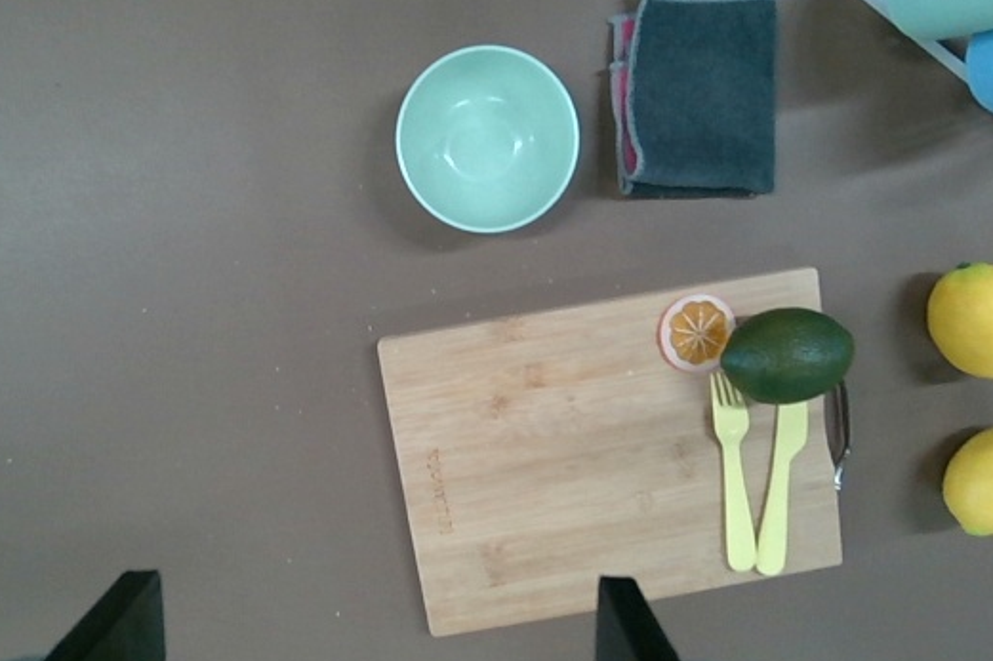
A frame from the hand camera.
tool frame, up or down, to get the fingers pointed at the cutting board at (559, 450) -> Down
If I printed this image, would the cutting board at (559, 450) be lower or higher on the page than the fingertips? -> Higher
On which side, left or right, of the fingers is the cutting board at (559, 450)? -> Right
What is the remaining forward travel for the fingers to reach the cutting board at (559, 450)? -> 38.2 cm
